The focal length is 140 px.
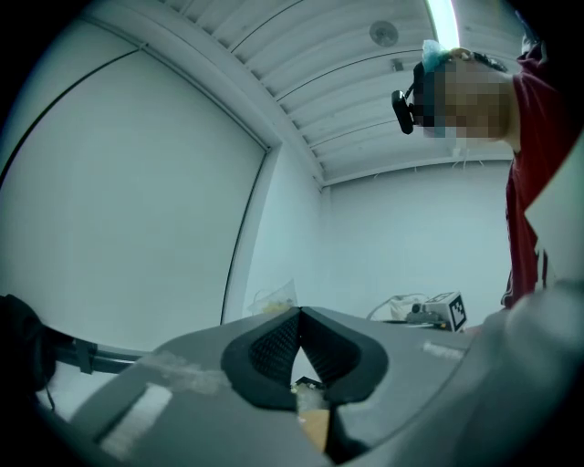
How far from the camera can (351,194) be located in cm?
185.0

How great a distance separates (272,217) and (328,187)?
1.31m

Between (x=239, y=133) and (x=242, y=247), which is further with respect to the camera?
(x=239, y=133)

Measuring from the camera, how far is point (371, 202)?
5.413 feet

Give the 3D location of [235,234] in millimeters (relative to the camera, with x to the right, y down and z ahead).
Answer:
(-459, 1, 1034)

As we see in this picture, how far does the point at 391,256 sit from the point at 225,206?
169.4 cm

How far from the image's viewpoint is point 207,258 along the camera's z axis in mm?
828

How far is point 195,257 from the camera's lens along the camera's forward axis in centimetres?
76.1

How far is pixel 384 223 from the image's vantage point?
1.48 meters

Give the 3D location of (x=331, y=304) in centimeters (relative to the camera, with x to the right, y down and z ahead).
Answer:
(43.4, 80.8, 146.7)

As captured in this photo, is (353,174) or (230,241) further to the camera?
(353,174)

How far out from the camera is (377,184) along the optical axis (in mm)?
1689

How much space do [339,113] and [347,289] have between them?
1971mm

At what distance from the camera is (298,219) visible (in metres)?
1.43

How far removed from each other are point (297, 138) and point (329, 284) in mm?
1781

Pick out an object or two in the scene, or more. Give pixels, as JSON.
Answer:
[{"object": "tea bag", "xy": [273, 298]}]

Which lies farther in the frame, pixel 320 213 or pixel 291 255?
pixel 320 213

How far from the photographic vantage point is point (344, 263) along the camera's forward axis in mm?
1576
